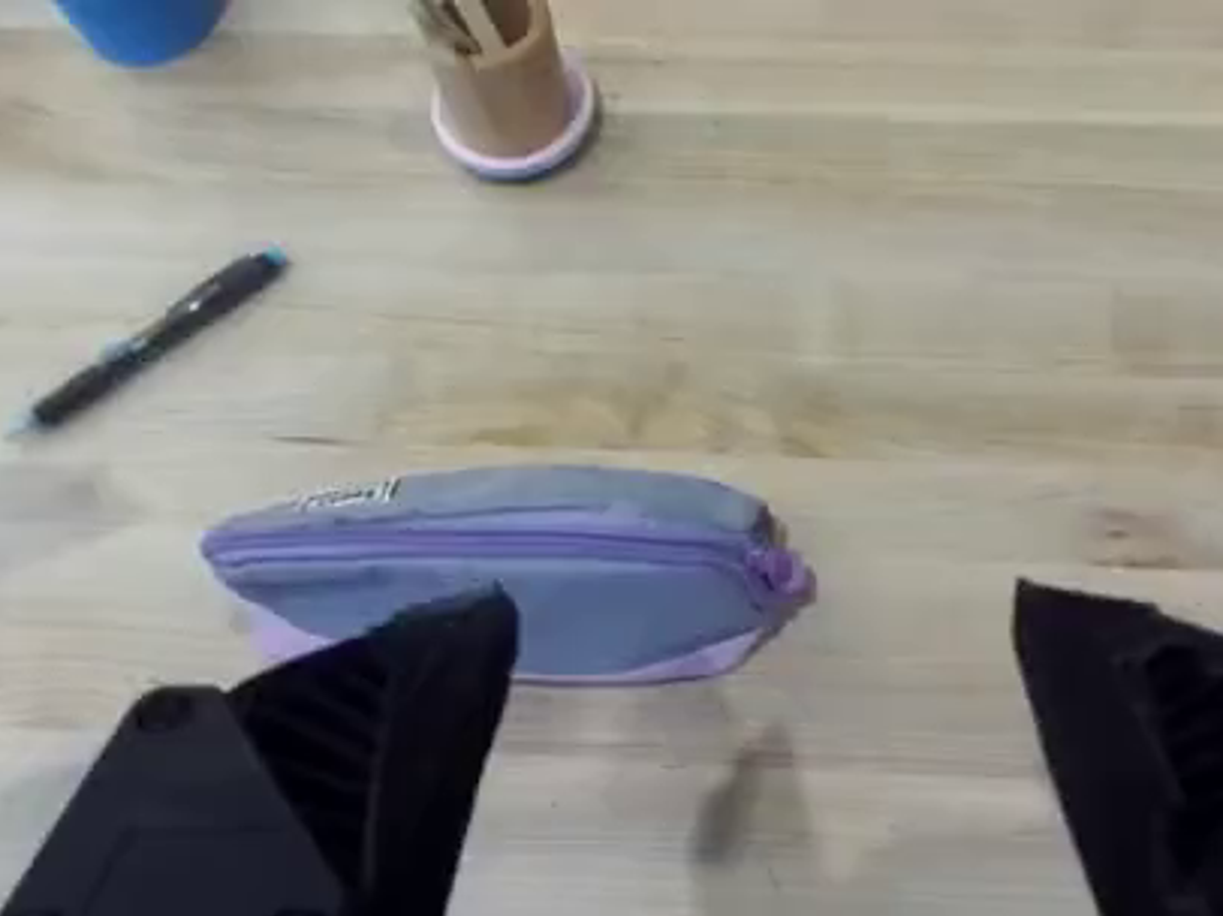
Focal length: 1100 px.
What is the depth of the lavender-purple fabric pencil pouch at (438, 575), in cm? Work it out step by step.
Real size ≈ 22.3 cm
Edges: (218, 575), (808, 575)
Size in pixels = 808 - 218 = 590 px
Depth = focal length * real size / size in pixels = 1100 * 22.3 / 590 = 41.6 cm
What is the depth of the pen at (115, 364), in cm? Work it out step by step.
Real size ≈ 14.8 cm
Edges: (10, 435), (281, 254)
Size in pixels = sqrt((281 - 10)^2 + (435 - 254)^2) = 326 px
Depth = focal length * real size / size in pixels = 1100 * 14.8 / 326 = 49.9 cm
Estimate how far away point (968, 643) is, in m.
0.465
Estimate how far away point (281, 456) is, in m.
0.502
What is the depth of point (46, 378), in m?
0.518
